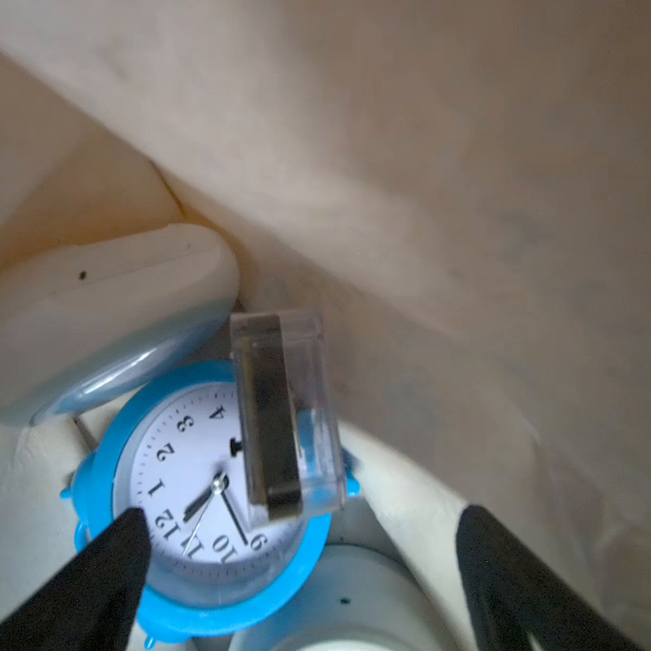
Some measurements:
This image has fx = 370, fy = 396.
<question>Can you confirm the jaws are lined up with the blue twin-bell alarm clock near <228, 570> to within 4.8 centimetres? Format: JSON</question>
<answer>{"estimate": false}</answer>
